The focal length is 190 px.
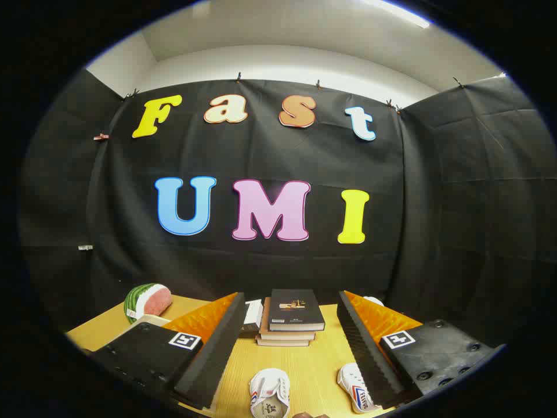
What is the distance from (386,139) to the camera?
971 millimetres

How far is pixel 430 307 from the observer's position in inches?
25.36

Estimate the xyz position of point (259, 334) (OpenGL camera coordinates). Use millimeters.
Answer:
(-70, -436, -459)

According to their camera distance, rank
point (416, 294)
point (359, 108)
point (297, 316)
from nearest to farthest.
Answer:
1. point (297, 316)
2. point (416, 294)
3. point (359, 108)

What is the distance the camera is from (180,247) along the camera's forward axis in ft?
2.779

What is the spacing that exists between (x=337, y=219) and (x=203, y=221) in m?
0.660

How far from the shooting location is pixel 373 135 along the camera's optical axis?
96.1 cm

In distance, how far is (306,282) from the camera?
0.886 metres

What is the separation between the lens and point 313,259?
2.941 ft

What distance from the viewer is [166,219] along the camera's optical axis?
0.846 meters

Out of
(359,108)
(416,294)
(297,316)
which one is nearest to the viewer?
(297,316)

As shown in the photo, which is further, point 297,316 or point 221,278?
point 221,278

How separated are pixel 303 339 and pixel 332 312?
0.880 feet

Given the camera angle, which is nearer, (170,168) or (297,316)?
(297,316)

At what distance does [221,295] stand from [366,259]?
0.800 m

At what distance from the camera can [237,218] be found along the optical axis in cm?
87.6

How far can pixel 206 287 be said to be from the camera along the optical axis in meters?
0.838

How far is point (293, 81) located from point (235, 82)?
0.354m

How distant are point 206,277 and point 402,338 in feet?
3.115

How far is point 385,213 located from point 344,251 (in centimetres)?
34.7

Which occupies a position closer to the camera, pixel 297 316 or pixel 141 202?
pixel 297 316

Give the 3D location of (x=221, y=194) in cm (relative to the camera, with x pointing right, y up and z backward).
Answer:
(-27.2, 7.8, -87.4)

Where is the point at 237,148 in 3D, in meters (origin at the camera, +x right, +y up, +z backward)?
(-0.206, 0.341, -0.888)
